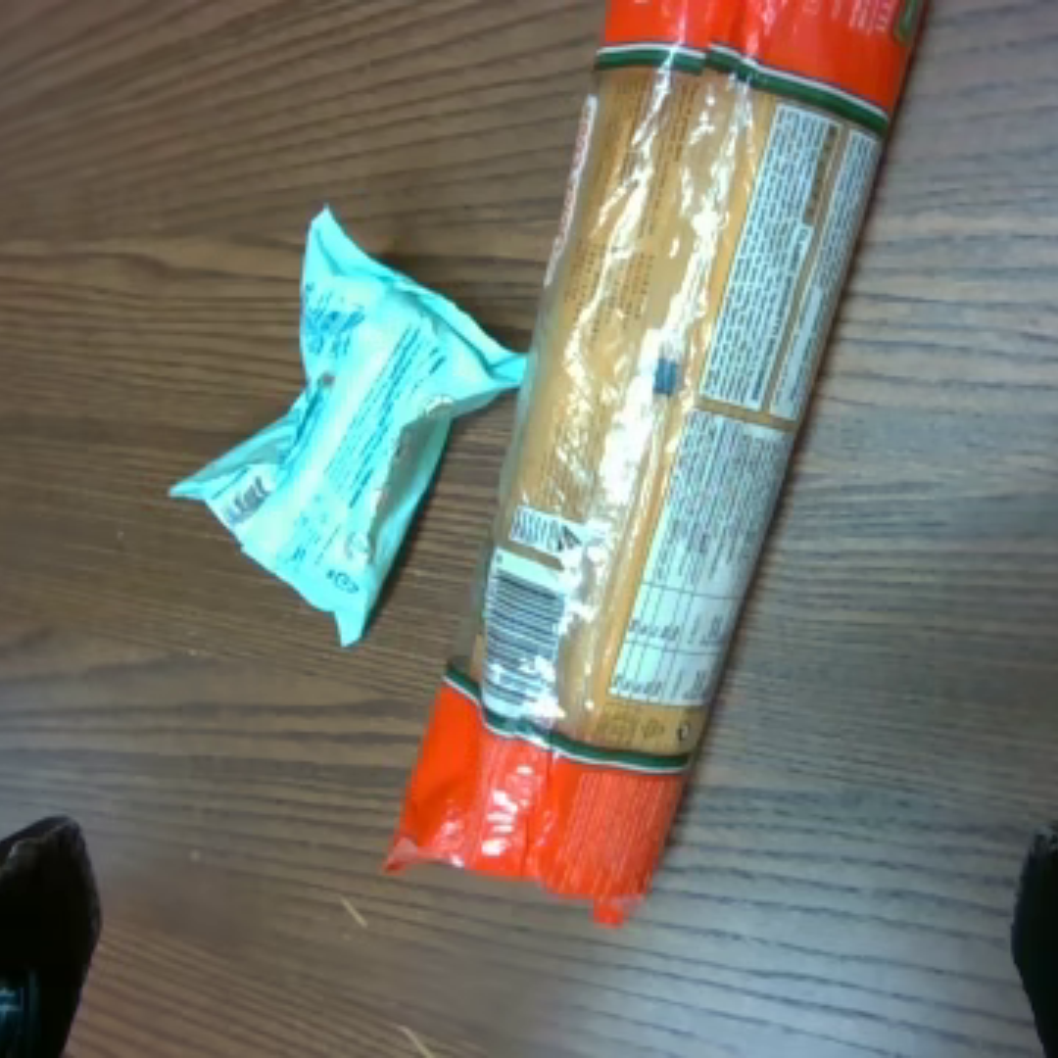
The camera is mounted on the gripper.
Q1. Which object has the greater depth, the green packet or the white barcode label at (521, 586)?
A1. the green packet

